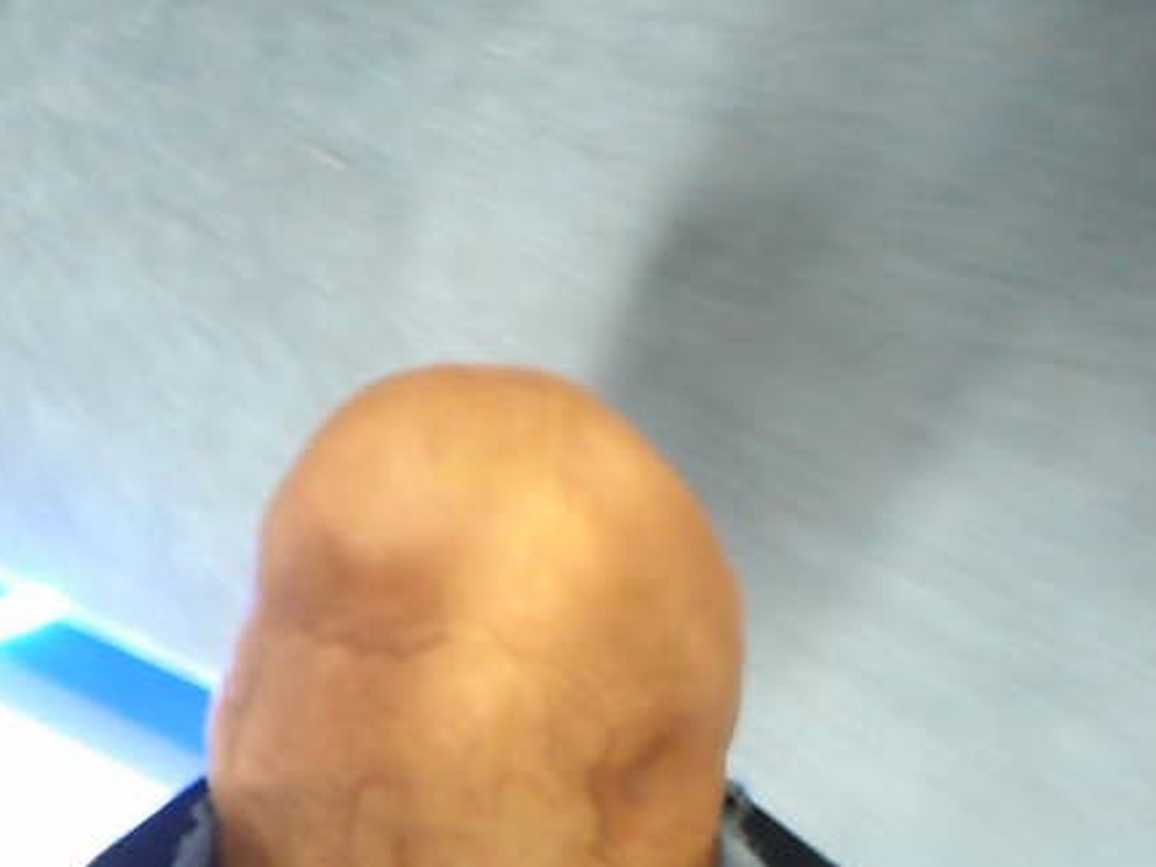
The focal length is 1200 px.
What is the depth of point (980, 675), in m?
0.236
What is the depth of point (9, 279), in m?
0.232
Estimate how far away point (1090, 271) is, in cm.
21.5
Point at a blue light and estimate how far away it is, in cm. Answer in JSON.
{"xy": [46, 606], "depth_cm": 25.0}
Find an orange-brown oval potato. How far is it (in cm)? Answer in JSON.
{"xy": [474, 718], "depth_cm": 11.1}
